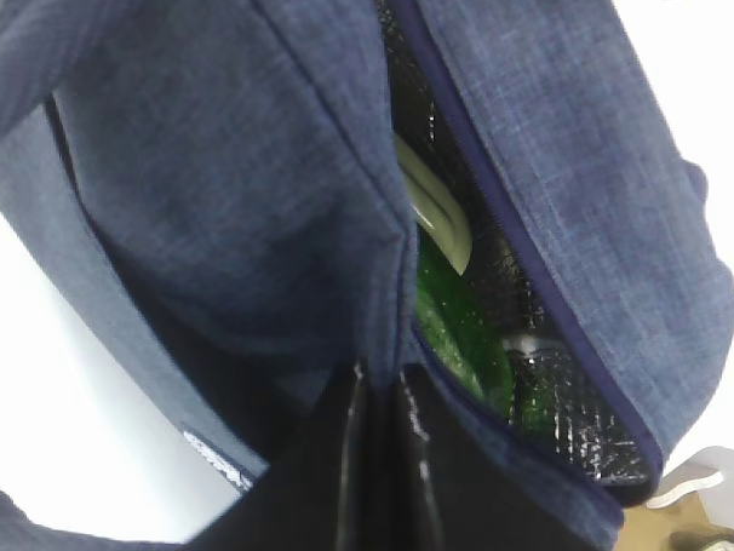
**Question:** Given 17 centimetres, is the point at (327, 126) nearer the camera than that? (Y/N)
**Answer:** Y

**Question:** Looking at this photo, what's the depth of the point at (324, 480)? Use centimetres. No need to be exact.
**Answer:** about 8 centimetres

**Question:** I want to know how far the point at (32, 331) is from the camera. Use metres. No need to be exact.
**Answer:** about 0.22 metres

